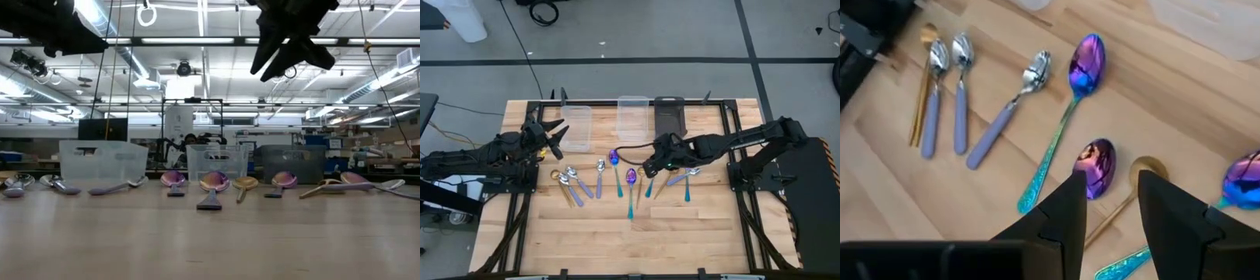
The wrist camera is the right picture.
| lateral and vertical gripper move to the gold spoon located at [927, 35] (inches; use signs: + is right and up) | -9.5, 1.5 |
| sensor-to-gold spoon located at [927, 35] distance (inches) | 16.0 |
